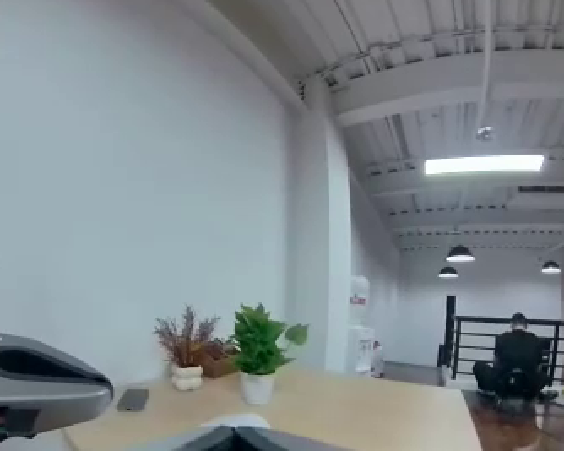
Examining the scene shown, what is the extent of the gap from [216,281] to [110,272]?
0.512m

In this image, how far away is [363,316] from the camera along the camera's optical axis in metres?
2.283

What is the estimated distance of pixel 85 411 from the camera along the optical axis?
10.4 cm

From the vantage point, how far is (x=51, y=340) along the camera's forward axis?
0.488 meters

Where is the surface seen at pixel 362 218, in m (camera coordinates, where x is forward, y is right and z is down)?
(3.828, 1.178, -0.124)

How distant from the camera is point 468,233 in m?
5.078

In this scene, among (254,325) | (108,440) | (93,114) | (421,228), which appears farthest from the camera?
(421,228)

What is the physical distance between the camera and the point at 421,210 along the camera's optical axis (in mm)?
5042

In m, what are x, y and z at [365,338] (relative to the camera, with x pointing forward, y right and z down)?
(2.160, 0.801, 0.996)

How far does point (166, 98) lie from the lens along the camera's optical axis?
104.9cm

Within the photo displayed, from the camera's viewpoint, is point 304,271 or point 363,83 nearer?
point 304,271

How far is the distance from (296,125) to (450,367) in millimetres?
3933

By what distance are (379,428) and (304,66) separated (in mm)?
2497

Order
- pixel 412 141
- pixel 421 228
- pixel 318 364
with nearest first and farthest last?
pixel 318 364 → pixel 412 141 → pixel 421 228

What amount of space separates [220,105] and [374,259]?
363.8 centimetres

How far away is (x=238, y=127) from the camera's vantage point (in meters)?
1.478

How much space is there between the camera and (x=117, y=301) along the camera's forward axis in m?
0.702

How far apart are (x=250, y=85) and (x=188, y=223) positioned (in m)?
1.137

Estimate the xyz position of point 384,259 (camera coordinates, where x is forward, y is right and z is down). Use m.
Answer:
(4.936, 2.012, 0.594)

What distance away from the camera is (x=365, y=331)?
2.177 m

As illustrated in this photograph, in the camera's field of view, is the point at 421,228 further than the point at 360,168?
Yes

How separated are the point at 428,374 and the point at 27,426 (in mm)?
5312

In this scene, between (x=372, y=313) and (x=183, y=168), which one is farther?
(x=372, y=313)
